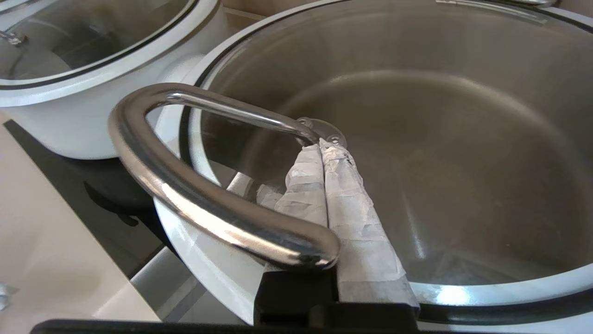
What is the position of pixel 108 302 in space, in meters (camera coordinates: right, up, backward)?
(-0.170, -0.119, -0.261)

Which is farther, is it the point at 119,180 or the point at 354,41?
the point at 119,180

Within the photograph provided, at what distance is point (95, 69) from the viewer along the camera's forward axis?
0.993 feet

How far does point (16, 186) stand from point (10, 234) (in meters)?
0.087

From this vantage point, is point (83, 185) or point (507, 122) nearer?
point (507, 122)

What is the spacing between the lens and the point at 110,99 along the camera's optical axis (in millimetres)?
320

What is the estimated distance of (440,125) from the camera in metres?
0.295

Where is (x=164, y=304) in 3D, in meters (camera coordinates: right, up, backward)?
(-0.117, -0.117, -0.254)

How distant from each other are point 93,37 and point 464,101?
54.7 centimetres

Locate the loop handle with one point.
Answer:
(152, 171)

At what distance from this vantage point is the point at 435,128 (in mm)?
295

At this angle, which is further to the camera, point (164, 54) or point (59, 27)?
point (59, 27)

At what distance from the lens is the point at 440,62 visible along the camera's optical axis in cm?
29.8

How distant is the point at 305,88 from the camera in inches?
12.33

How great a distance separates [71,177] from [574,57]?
546 mm

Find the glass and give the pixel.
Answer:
(440, 138)

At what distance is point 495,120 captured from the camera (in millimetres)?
273

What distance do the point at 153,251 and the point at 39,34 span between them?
37.5cm

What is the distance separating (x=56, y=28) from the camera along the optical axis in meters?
0.442
